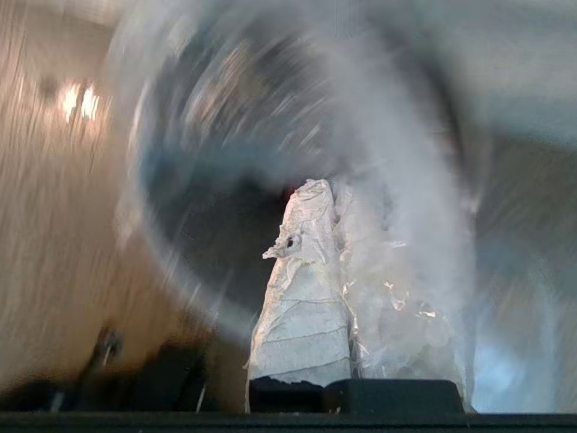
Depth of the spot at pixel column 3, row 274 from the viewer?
62.1cm
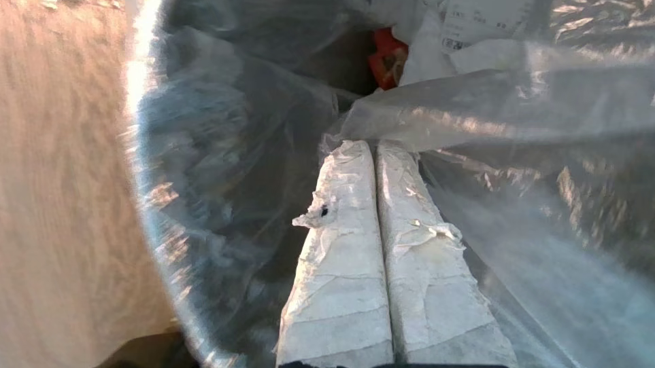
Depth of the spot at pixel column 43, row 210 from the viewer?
62.3cm
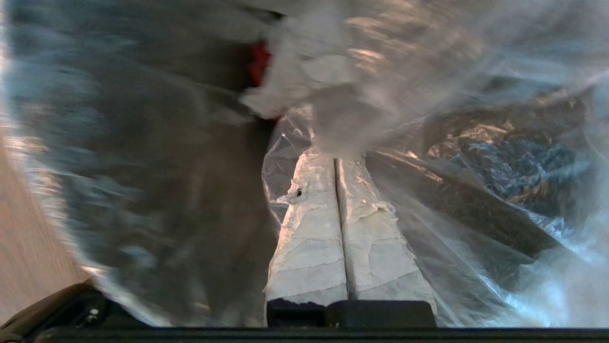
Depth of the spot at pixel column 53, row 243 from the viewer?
64.4cm
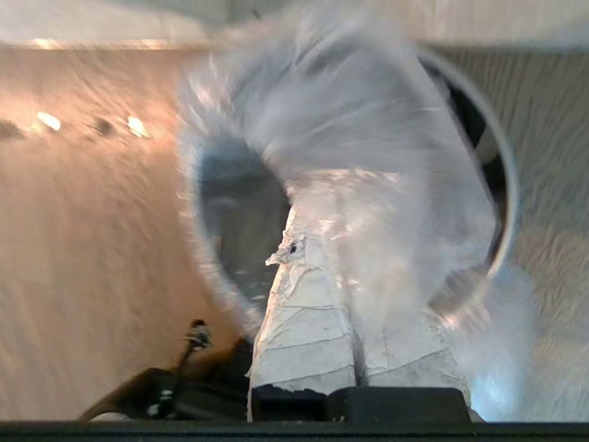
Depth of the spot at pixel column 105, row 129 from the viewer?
63.2cm
